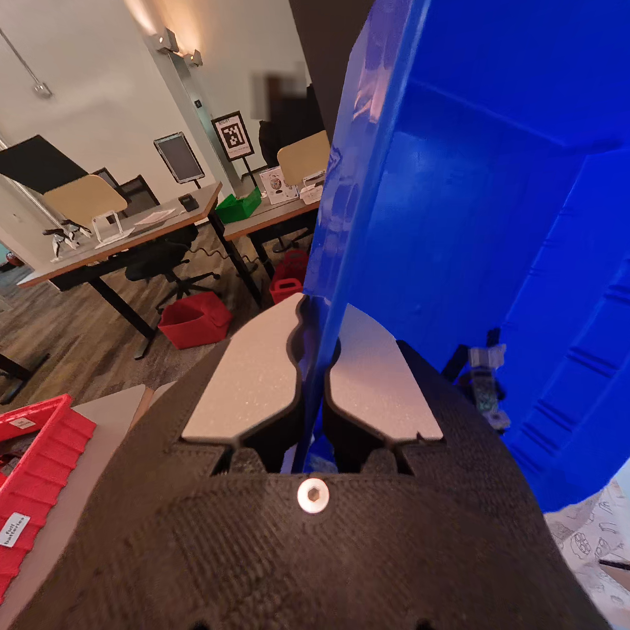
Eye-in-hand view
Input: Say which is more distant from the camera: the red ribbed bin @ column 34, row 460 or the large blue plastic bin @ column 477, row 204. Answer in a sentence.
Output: The red ribbed bin lies farther out.
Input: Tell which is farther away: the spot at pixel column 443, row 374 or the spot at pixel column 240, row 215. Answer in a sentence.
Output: I'd go with the spot at pixel column 240, row 215.
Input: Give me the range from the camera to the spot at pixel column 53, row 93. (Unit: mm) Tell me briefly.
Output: 3231 millimetres.
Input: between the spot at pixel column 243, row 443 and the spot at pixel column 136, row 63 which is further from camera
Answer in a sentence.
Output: The more distant is the spot at pixel column 136, row 63.
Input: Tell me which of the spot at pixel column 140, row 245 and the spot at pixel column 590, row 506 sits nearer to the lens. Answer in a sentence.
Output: That's the spot at pixel column 590, row 506.
